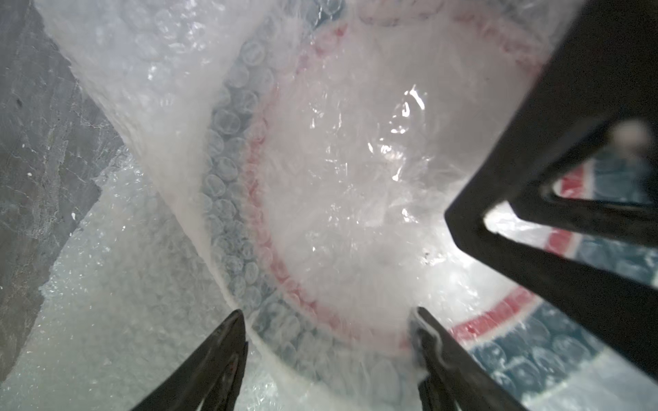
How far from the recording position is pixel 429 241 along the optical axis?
116mm

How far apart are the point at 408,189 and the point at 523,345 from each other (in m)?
0.09

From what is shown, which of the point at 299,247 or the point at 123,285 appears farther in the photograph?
the point at 123,285

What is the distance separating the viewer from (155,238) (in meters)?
0.17

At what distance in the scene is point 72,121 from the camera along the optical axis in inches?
7.43

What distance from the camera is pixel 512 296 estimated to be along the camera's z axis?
0.11 meters

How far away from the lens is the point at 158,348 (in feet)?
0.56

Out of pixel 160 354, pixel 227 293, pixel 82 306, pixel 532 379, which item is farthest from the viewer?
pixel 82 306

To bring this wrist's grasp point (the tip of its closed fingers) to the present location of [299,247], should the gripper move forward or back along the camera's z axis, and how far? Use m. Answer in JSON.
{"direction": "forward", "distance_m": 0.036}

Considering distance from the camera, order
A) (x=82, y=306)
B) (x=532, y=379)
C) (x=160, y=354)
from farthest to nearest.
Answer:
(x=82, y=306)
(x=160, y=354)
(x=532, y=379)

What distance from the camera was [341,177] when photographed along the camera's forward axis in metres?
0.12

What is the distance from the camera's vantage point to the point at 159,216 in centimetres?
16.5

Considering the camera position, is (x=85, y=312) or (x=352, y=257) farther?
(x=85, y=312)

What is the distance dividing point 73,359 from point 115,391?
2.01 inches

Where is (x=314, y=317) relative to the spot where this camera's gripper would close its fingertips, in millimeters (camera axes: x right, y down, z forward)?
(-8, 12, 36)

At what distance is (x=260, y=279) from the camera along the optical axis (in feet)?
0.46

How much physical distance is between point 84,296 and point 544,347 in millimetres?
311

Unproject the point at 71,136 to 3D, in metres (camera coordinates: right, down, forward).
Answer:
(-0.213, -0.049, 0.190)

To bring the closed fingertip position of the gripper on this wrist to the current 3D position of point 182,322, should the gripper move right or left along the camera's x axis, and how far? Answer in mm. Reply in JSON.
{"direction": "left", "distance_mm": 103}

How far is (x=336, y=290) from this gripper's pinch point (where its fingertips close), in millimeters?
33

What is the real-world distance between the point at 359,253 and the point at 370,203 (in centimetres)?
2.6

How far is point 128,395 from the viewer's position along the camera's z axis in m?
0.18

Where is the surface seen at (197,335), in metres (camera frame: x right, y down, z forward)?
(-0.090, 0.088, 0.160)

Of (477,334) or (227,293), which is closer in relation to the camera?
(477,334)

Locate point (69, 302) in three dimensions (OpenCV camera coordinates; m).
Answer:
(-0.218, 0.081, 0.193)

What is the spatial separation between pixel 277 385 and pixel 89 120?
0.23 m

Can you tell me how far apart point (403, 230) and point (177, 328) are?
6.69 inches
